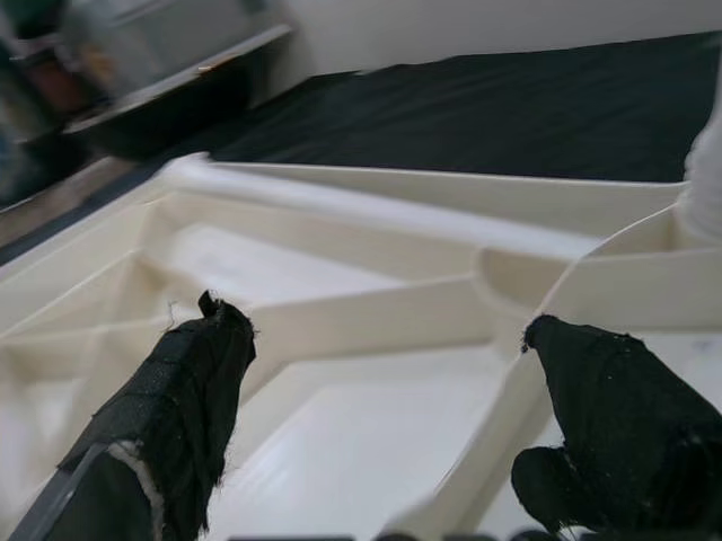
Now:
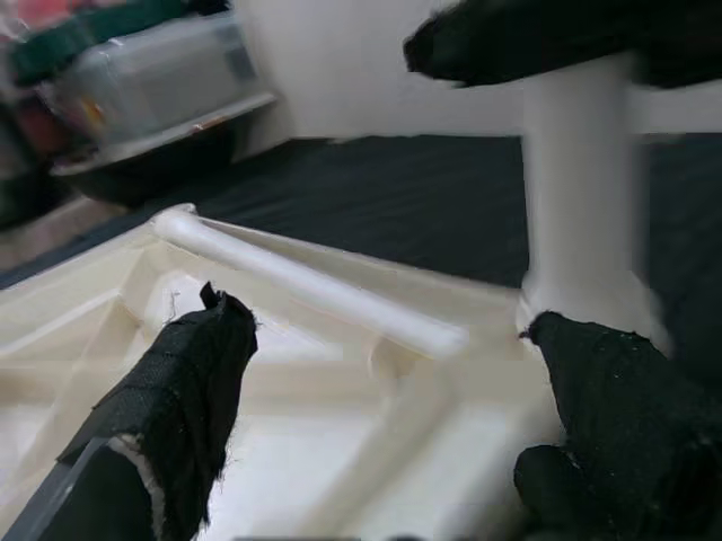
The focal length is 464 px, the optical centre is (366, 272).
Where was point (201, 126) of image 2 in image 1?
[209, 67]
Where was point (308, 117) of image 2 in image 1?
[328, 49]
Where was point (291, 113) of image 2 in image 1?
[310, 46]
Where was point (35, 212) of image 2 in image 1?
[59, 174]
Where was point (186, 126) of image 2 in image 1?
[194, 69]
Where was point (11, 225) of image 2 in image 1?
[38, 189]
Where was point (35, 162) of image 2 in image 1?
[56, 122]
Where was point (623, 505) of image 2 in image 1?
on the gripper
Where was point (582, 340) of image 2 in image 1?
on the gripper
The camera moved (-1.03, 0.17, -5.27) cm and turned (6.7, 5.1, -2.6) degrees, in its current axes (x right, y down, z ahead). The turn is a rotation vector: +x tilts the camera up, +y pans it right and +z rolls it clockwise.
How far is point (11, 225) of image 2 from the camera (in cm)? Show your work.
Match in image 1: (38, 189)
Lens distortion: small
Corrected for the turn = (38, 189) rotated by (-6.7, -5.1, 2.6) degrees = (-19, 224)
Shift in x = -19 − 11 = -30 px
Pixels from centre = -19 − 366 = -385 px
Depth = (focal length × move right − pixels from centre × move ahead) ÷ shift = (464 × (-1.03) − (-385) × (-5.27)) ÷ (-30) = (-477.92 − 2028.95) ÷ (-30) = -2506.87 ÷ (-30) = 83.6 cm
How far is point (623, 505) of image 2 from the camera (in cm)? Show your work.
Match in image 1: it moves with the camera, so can't triangulate
Depth ≈ 6.9 cm
